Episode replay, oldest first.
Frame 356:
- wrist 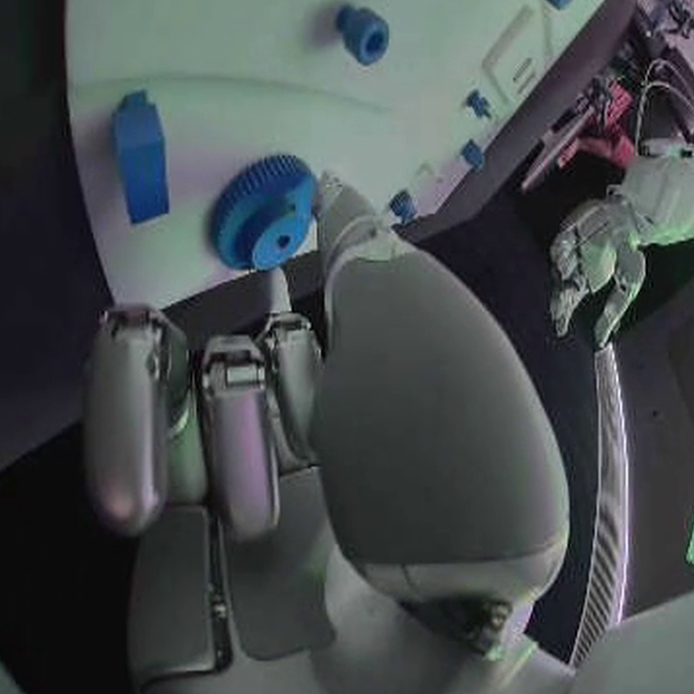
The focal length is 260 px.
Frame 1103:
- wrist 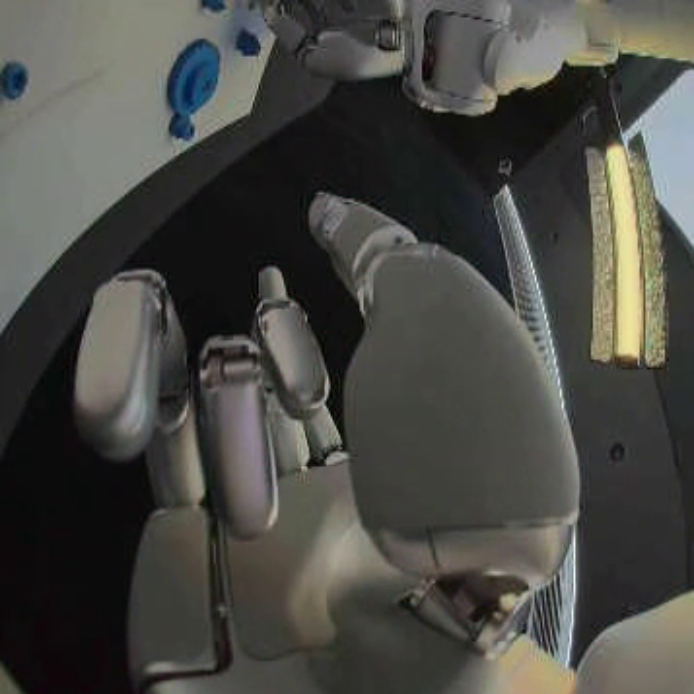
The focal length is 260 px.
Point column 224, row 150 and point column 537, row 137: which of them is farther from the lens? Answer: Point column 537, row 137, by depth.
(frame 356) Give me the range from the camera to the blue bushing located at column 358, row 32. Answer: Approximately 5.4 cm.
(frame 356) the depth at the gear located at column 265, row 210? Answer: The gear located at column 265, row 210 sits about 11.2 cm away.
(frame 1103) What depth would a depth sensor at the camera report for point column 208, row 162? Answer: Point column 208, row 162 sits about 31.6 cm away.
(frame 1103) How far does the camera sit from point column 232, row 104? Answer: I'd say 26.1 cm.
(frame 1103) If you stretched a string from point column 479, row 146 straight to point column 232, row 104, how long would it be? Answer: The distance is about 278.3 cm.
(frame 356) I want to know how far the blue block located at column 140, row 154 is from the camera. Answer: Estimated at 4.3 cm.
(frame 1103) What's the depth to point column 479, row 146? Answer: The camera is 215.3 cm from point column 479, row 146.
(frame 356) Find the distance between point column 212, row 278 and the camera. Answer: 15.1 cm.
